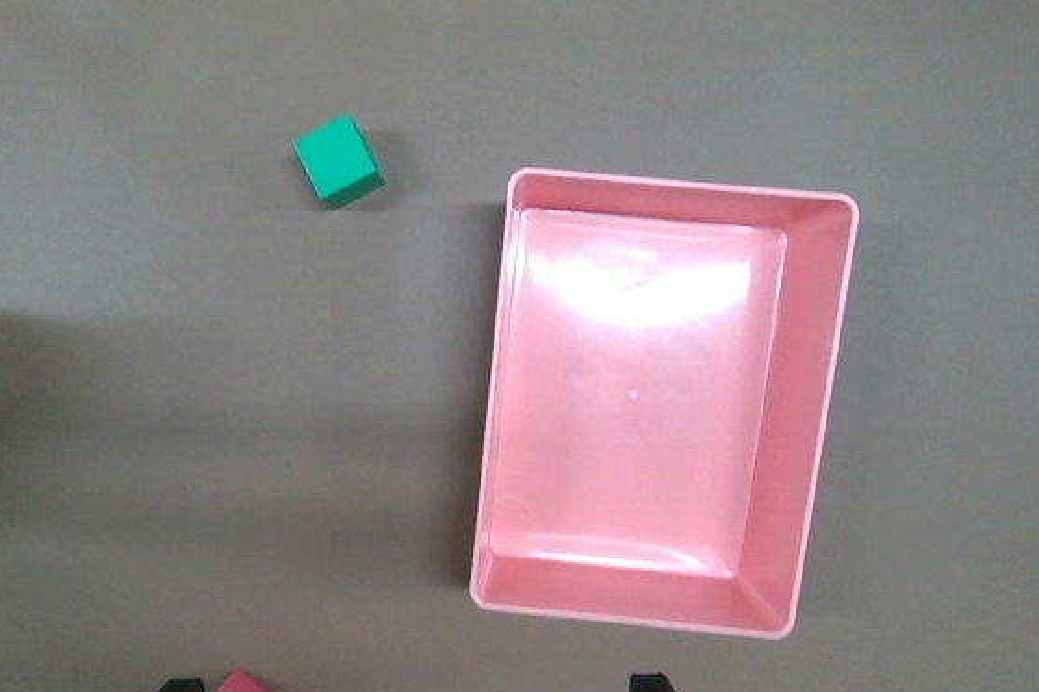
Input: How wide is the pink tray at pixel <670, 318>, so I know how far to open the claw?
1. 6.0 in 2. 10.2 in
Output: 2
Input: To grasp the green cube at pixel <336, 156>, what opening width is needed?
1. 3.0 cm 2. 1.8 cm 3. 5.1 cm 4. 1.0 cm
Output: 3
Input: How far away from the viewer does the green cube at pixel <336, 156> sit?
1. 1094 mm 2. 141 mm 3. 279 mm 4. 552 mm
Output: 4
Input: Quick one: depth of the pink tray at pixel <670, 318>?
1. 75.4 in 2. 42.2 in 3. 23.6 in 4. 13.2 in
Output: 3
